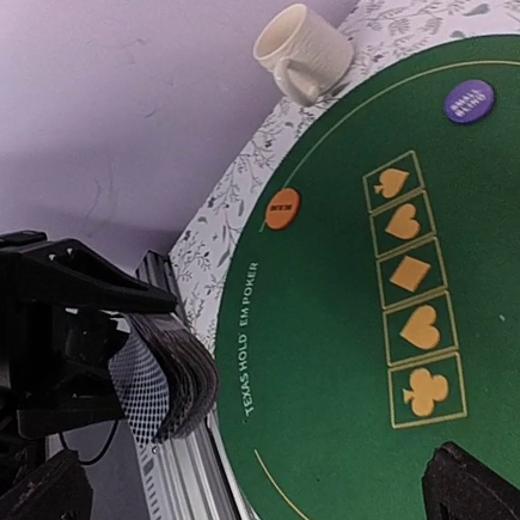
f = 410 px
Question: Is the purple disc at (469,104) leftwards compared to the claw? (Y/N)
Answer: N.

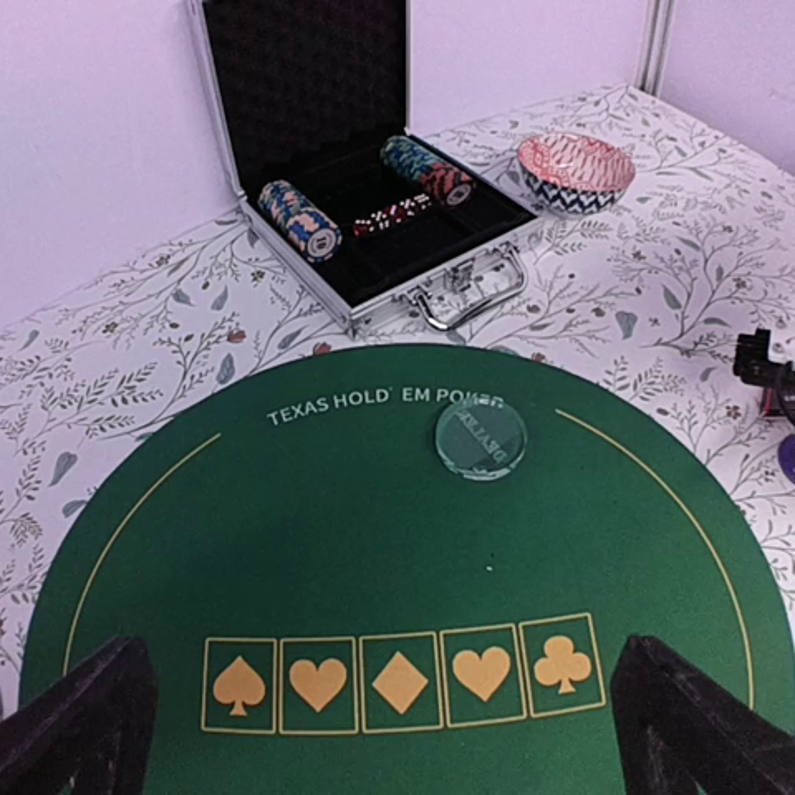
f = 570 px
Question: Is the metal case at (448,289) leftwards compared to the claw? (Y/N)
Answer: N.

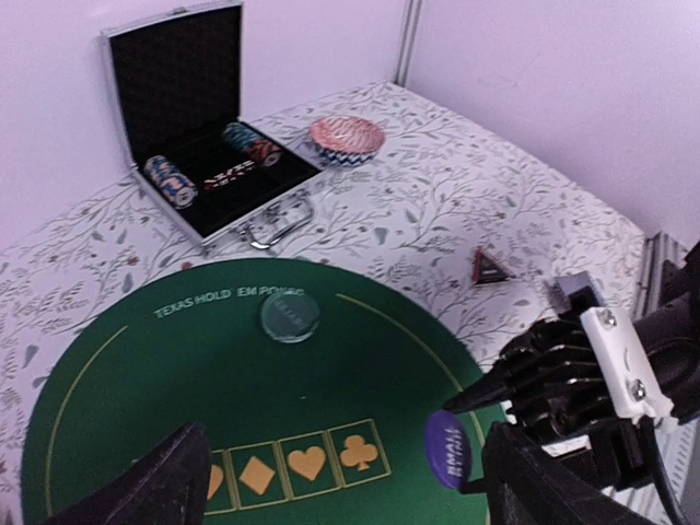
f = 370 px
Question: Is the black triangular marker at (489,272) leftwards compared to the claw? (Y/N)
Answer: N.

